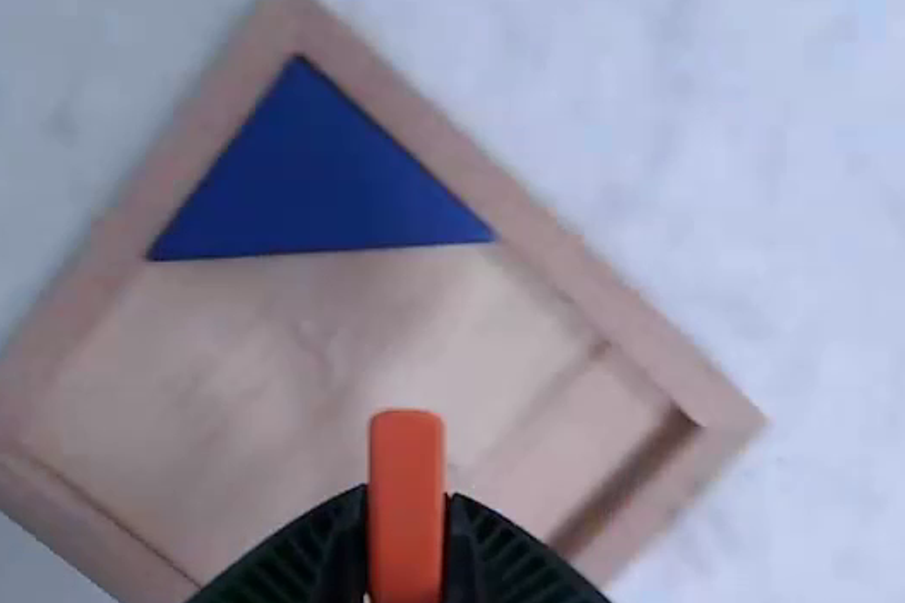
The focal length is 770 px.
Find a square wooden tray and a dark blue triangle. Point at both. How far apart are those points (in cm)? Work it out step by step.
Square wooden tray: pixel (76, 314), depth ≈ 15.5 cm
Dark blue triangle: pixel (319, 172), depth ≈ 14.8 cm
Offset across the image ≈ 5.6 cm
Depth offset = 15.5 - 14.8 = 0.7 cm
Straight-line distance = sqrt(offset across the image^2 + depth offset^2) = sqrt(5.6^2 + 0.7^2) = 5.6 cm
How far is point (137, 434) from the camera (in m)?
0.162
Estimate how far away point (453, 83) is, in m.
0.147
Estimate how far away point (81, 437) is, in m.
0.161
